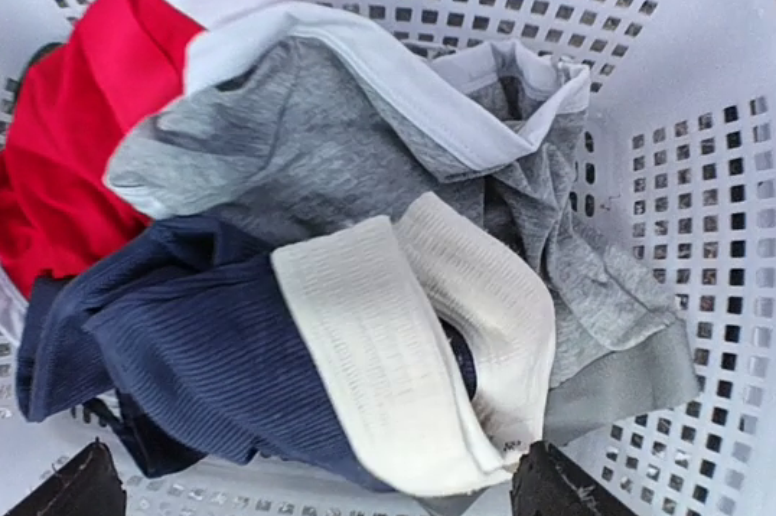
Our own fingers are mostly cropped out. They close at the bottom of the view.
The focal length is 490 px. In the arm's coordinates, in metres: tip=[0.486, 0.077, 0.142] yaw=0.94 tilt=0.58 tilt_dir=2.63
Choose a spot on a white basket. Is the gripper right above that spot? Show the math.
White basket: pixel (682, 33)
Where the gripper would land: (331, 442)
Error right in the picture: about 0.141 m
Error up in the picture: about 0.140 m
Picture right, in the arm's axes = (cos(yaw), sin(yaw)) = (cos(0.94), sin(0.94)) = (0.590, 0.808)
Picture up, in the arm's axes = (-sin(yaw), cos(yaw)) = (-0.808, 0.590)
Move = error right * picture right + error up * picture up = 0.141 * (0.590, 0.808) + 0.140 * (-0.808, 0.590) = (-0.030, 0.197) m
Goal = tip + move = (0.486, 0.077) + (-0.030, 0.197) = (0.456, 0.274) m
Distance to move = sqrt((-0.030)^2 + 0.197^2) = 0.199 m
Lined up (within 0.02 m)? 0.199 >= 0.02, so no
